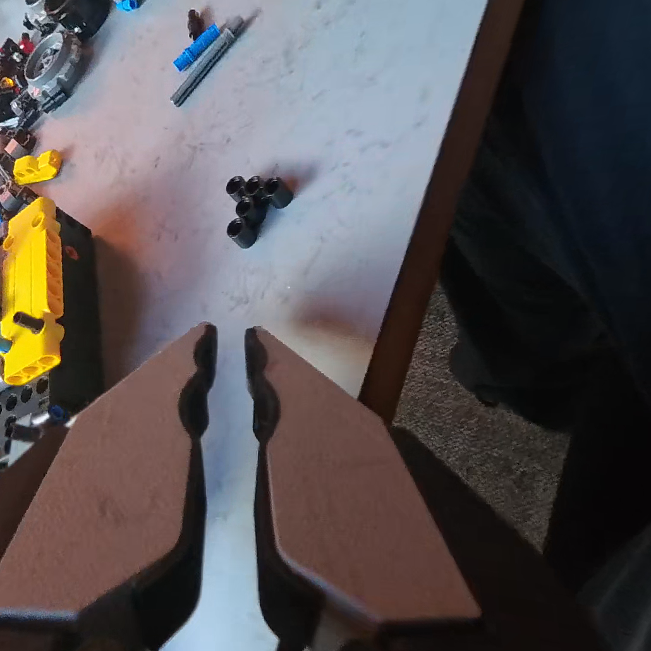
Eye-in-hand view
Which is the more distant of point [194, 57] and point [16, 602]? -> point [194, 57]
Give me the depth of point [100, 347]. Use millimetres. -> 188
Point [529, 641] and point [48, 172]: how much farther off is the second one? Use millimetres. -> 184
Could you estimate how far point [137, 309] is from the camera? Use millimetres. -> 190
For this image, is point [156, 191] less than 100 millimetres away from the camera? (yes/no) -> No.
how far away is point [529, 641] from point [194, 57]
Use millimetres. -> 244
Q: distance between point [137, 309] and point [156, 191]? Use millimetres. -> 54
